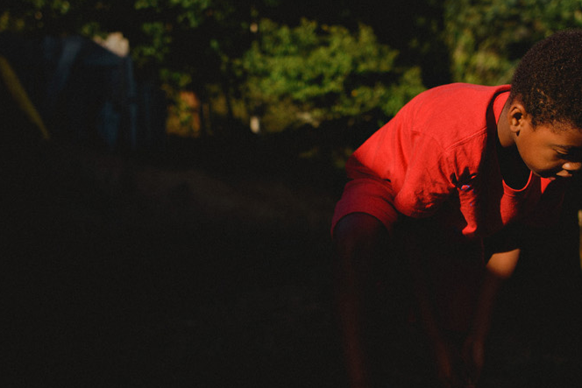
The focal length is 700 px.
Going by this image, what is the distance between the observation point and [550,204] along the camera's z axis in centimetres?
280

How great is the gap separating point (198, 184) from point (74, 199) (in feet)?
8.70

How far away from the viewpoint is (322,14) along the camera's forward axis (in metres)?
17.9

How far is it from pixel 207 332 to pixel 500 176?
4112 mm

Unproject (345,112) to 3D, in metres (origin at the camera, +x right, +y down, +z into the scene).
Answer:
(0.98, -1.42, 12.84)

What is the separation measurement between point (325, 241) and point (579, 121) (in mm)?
7249

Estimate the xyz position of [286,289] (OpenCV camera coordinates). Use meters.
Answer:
(-0.05, 1.02, 7.32)

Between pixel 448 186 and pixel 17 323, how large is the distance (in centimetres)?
476

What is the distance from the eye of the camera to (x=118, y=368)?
17.4 ft

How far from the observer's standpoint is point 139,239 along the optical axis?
899 centimetres

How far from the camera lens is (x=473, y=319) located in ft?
9.51

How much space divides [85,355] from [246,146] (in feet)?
34.9

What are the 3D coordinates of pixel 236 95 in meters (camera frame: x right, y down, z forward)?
(-1.33, -2.35, 17.49)

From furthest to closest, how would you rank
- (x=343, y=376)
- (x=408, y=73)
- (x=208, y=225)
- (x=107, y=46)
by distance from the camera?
1. (x=107, y=46)
2. (x=408, y=73)
3. (x=208, y=225)
4. (x=343, y=376)

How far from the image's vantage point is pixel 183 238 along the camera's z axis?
9324 mm

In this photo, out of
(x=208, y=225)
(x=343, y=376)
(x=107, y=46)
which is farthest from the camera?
(x=107, y=46)

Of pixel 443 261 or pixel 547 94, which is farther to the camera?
pixel 443 261

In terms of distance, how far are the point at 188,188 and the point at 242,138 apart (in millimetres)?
4936

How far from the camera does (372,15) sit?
724 inches

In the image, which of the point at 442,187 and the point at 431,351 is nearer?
the point at 442,187

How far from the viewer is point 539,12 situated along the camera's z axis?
1603 centimetres

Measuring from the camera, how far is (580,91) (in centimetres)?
216

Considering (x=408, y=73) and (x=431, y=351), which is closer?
(x=431, y=351)
